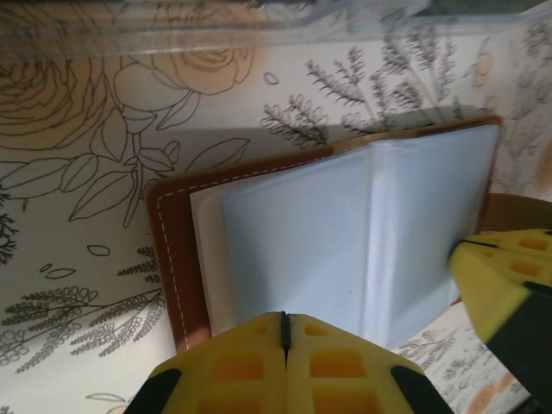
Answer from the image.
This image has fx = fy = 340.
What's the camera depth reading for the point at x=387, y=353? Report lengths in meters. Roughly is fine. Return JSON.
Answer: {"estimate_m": 0.07}
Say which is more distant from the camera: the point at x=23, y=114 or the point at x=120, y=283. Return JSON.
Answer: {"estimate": "point at x=120, y=283"}
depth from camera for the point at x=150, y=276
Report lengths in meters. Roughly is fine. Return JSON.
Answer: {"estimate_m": 0.10}
